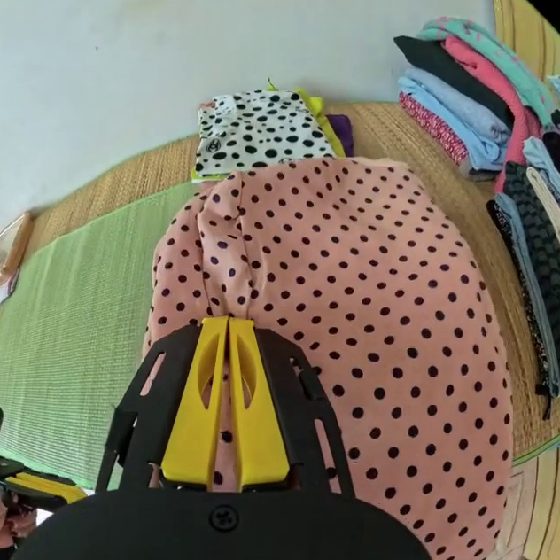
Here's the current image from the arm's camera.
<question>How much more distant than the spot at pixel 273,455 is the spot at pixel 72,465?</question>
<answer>about 225 millimetres</answer>
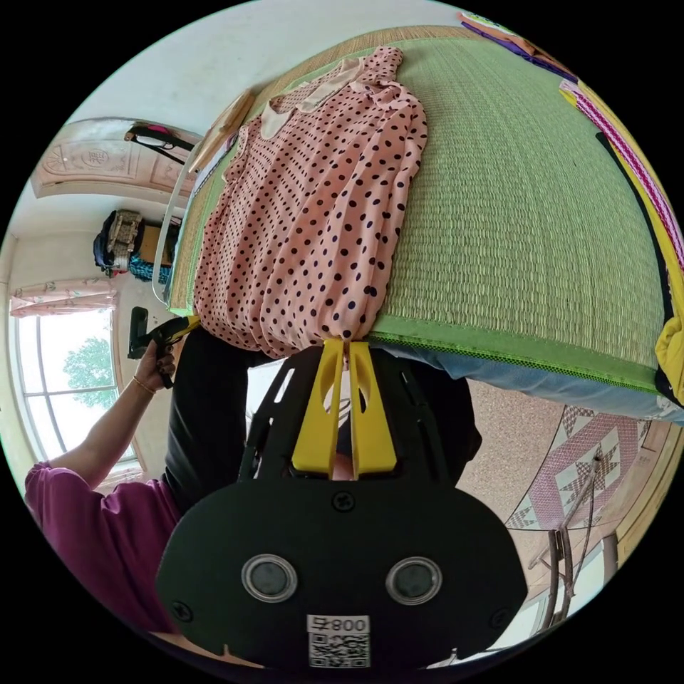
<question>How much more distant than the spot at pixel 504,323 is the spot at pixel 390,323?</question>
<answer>about 48 millimetres</answer>
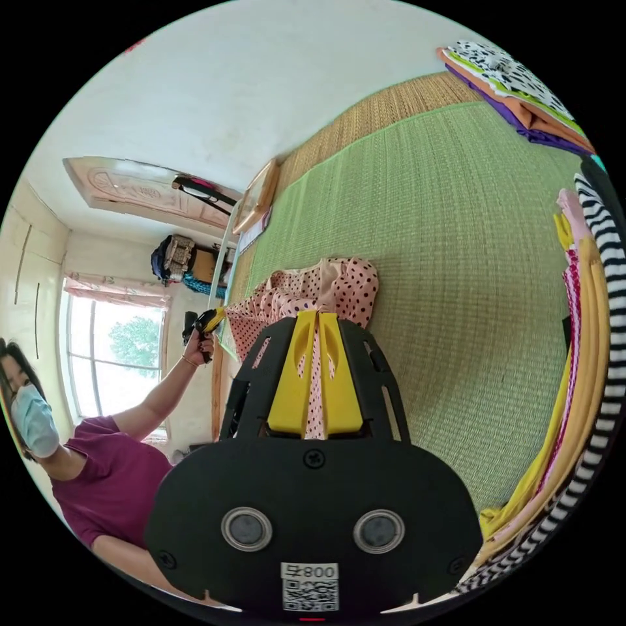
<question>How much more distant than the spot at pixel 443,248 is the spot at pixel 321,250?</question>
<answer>about 211 millimetres</answer>
